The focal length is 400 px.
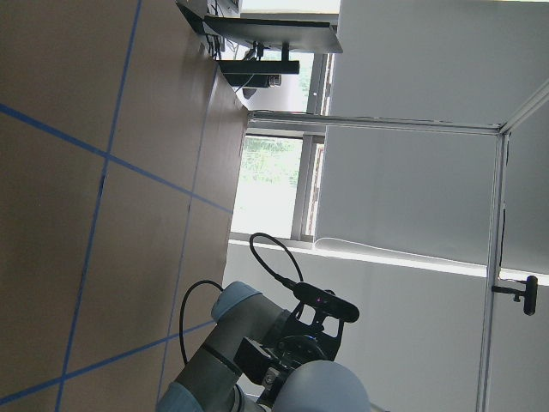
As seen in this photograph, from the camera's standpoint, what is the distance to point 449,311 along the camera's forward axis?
227.7 centimetres

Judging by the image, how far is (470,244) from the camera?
7.533 feet

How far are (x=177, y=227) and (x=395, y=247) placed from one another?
5.484 feet

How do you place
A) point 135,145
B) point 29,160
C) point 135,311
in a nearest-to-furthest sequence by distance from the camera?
point 29,160
point 135,145
point 135,311

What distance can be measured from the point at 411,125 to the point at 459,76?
1.320 meters

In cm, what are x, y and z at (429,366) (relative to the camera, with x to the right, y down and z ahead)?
(88.6, 91.1, 227.5)

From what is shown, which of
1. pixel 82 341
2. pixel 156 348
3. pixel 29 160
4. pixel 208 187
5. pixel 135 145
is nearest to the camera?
pixel 29 160

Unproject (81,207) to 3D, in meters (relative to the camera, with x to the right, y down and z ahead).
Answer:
(-0.329, -0.001, 0.677)

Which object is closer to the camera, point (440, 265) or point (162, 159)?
point (162, 159)

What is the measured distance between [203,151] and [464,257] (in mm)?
1786

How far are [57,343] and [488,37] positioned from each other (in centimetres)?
272.5

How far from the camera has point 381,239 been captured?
2409mm

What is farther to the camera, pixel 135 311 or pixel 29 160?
pixel 135 311

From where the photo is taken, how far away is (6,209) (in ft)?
1.750

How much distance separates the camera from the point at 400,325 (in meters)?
2.327

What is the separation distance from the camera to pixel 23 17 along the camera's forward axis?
1.713 ft

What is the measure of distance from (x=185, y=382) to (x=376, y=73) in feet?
7.895

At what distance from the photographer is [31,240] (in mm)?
581

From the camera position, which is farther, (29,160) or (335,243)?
(335,243)

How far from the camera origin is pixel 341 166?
2498 millimetres

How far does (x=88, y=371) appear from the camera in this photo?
0.748m

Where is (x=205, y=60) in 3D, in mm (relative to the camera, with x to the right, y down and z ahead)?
(-190, -405, 1095)

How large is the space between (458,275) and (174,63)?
200.4 centimetres
